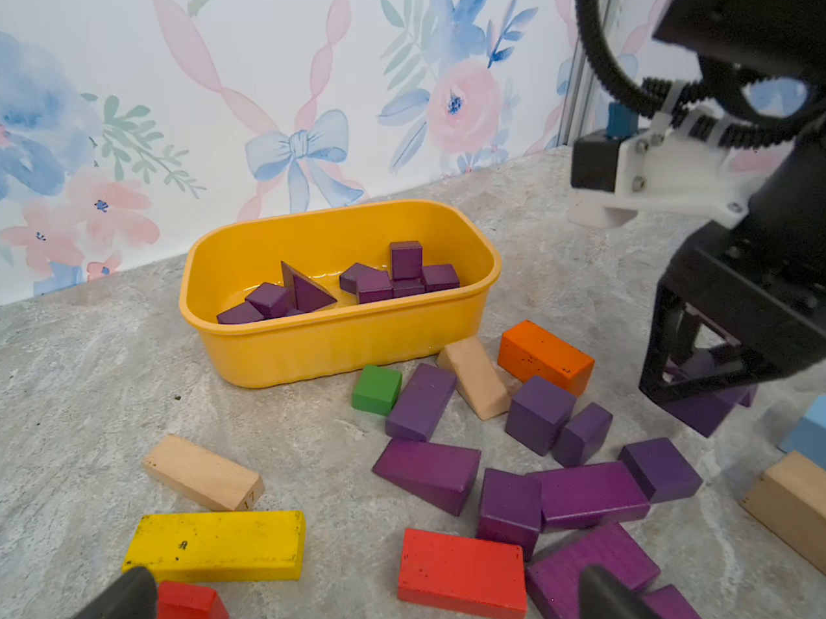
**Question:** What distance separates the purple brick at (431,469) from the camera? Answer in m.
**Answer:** 0.257m

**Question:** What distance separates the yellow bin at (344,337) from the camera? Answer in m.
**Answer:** 0.311m

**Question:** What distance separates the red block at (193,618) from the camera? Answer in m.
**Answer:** 0.195m

